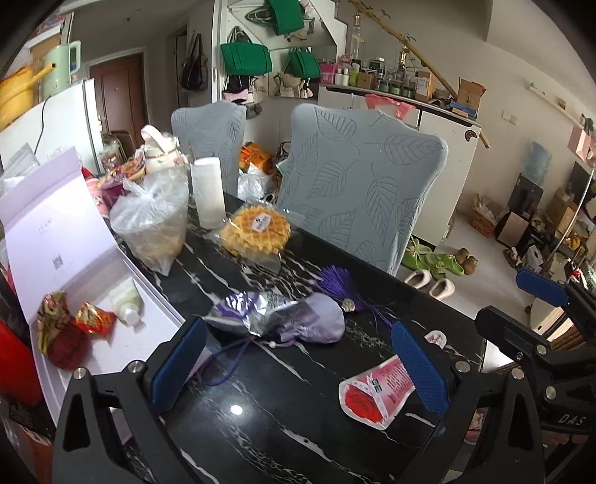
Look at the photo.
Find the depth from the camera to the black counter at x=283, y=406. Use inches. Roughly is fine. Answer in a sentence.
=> The z-distance from the camera to the black counter at x=283, y=406 is 8 inches.
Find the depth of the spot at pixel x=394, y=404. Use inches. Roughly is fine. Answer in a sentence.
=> The z-distance from the camera to the spot at pixel x=394, y=404 is 7 inches.
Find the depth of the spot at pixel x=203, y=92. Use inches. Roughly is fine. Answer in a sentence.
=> The z-distance from the camera to the spot at pixel x=203, y=92 is 63 inches.
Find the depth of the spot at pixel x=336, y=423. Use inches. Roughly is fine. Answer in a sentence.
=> The z-distance from the camera to the spot at pixel x=336, y=423 is 7 inches.
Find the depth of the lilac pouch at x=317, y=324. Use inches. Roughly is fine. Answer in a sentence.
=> The z-distance from the camera to the lilac pouch at x=317, y=324 is 10 inches.
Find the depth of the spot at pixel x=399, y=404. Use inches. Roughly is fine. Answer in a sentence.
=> The z-distance from the camera to the spot at pixel x=399, y=404 is 7 inches.
